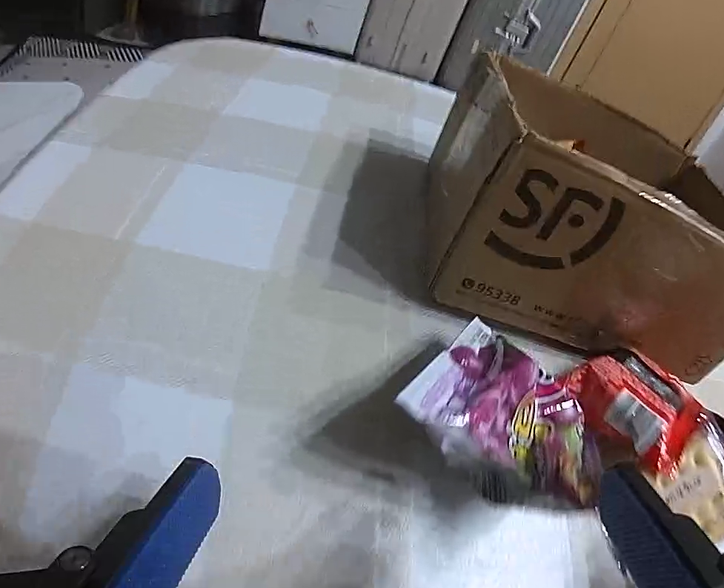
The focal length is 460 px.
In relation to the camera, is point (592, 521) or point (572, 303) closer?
point (592, 521)

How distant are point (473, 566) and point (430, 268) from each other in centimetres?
17.4

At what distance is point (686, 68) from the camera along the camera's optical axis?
2098 mm

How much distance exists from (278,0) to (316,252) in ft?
6.202

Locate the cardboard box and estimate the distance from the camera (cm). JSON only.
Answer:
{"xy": [585, 260], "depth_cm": 22.8}

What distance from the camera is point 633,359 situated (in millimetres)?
232

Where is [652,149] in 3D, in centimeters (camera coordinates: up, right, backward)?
(14.9, 27.7, -36.4)

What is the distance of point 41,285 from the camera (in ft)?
0.714

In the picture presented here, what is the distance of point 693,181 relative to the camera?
326 millimetres

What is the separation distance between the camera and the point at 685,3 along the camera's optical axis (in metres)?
1.781

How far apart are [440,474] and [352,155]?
0.880 feet

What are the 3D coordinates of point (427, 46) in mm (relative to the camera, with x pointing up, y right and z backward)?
(1130, 270, -1834)

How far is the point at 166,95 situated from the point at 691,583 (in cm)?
47.5

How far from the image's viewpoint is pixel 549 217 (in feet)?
0.712

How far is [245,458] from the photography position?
19.0 cm

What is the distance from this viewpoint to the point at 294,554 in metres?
0.166

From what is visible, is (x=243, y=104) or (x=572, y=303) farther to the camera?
(x=243, y=104)
